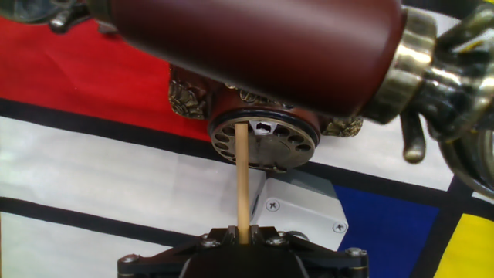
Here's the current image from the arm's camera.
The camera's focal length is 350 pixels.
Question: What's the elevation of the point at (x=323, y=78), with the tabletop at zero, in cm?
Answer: 26.6

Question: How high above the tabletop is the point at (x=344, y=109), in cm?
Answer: 26.3

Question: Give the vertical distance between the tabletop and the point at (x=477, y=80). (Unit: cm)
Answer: 26.7

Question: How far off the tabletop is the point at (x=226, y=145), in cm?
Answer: 8.1

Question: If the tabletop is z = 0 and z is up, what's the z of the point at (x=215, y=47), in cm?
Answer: 26.5

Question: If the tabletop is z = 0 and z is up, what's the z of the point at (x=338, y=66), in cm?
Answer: 26.7

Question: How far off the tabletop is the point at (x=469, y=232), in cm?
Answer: 0.0

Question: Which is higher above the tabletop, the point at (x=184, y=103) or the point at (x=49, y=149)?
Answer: point at (x=184, y=103)

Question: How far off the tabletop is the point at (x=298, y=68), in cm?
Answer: 26.6

